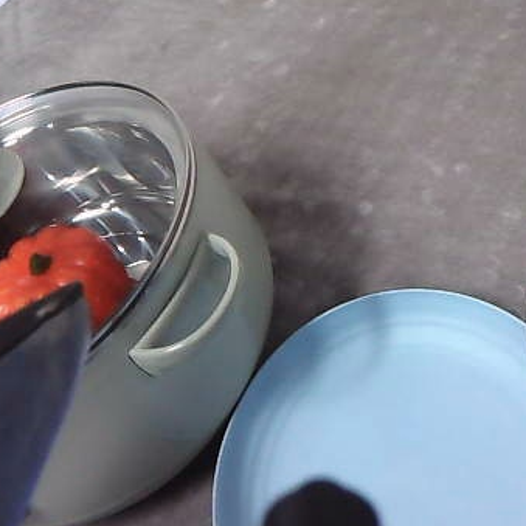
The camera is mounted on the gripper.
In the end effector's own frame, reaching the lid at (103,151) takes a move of 0.140 m left, 0.091 m down and 0.333 m forward.
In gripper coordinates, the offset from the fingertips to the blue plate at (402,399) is 0.052 m right, 0.192 m down and 0.203 m forward.
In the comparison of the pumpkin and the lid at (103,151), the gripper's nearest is the pumpkin.
